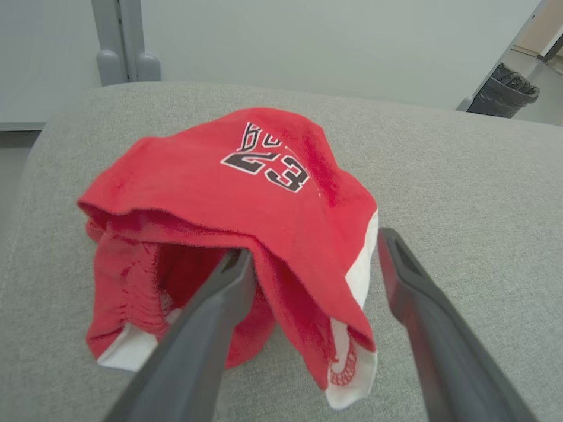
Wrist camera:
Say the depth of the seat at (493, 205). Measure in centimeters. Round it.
Roughly 29 centimeters from the viewpoint.
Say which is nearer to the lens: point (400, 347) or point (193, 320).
The closer one is point (193, 320).
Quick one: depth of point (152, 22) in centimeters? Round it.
Close to 54 centimeters.
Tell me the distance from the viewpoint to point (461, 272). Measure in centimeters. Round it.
That's 23 centimeters.
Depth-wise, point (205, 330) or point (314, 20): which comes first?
Should be point (205, 330).
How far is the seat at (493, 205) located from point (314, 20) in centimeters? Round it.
Just about 53 centimeters.
